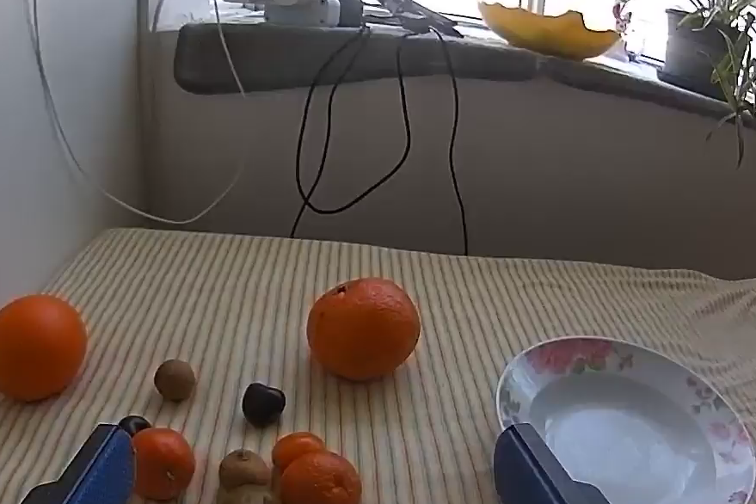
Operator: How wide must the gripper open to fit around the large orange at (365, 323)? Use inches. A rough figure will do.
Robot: 3 in
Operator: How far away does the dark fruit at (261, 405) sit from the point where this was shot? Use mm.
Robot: 296 mm
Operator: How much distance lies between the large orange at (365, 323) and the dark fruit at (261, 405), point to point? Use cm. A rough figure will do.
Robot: 8 cm
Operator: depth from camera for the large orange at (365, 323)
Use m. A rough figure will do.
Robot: 0.32 m
